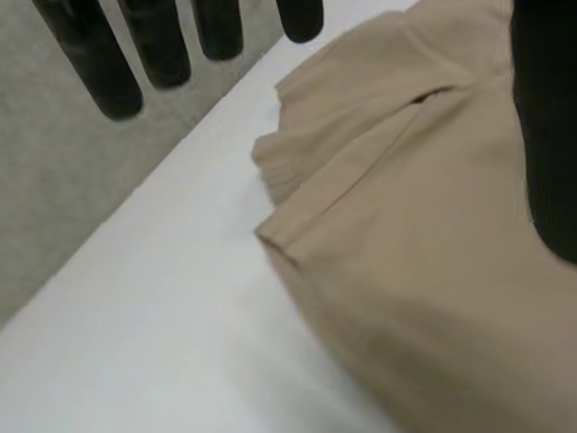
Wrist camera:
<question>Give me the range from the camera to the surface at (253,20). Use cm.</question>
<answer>Roughly 82.4 cm.</answer>
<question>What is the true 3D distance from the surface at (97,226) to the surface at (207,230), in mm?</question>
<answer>Roughly 244 mm.</answer>
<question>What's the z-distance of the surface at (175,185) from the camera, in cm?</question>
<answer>Roughly 71.5 cm.</answer>
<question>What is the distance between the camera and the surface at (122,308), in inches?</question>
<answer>Roughly 23.6 in.</answer>
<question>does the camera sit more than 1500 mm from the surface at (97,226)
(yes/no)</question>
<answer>No.</answer>
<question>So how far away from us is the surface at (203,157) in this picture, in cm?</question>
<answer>Roughly 71.4 cm.</answer>
